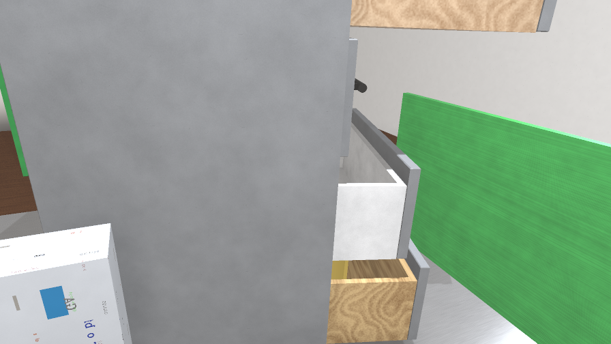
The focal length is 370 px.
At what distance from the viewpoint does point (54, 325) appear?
303mm

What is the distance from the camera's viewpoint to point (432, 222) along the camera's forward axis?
1.061 meters

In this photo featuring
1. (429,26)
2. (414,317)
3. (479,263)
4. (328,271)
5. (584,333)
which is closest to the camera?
(429,26)

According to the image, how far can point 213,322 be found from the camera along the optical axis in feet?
1.402

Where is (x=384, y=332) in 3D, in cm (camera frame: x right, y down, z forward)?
(10.2, 20.9, 48.0)

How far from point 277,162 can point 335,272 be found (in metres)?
0.311

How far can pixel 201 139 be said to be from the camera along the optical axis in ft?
1.138

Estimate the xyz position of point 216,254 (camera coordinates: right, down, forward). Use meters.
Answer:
(-0.095, 0.088, 0.394)

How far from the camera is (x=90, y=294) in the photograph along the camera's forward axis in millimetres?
307

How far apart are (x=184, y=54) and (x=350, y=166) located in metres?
0.386

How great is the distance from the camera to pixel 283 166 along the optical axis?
364 millimetres

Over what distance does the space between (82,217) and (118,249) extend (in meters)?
0.047

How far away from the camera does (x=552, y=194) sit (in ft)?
2.424

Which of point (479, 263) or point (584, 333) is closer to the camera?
point (584, 333)

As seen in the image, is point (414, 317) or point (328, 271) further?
point (414, 317)

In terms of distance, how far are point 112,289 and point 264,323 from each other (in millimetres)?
185

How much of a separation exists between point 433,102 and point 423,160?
16.7cm

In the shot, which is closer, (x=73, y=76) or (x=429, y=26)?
(x=73, y=76)

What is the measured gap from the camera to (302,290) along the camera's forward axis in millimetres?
422

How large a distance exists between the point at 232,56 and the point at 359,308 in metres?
0.330

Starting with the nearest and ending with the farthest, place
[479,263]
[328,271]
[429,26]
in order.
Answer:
[429,26], [328,271], [479,263]

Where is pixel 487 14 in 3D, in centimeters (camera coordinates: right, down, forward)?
(17.0, -14.7, 34.5)

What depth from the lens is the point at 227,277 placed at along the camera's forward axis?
0.406 m
